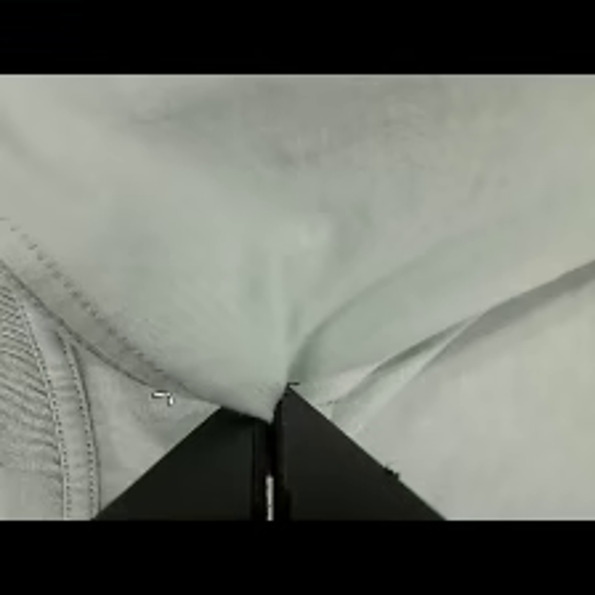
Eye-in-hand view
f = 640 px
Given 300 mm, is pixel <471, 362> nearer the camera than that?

yes

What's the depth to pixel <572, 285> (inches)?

9.2

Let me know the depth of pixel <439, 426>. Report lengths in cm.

23.2

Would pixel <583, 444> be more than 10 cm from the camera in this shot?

yes

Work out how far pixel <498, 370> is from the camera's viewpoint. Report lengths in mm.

234

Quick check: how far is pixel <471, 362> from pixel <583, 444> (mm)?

60

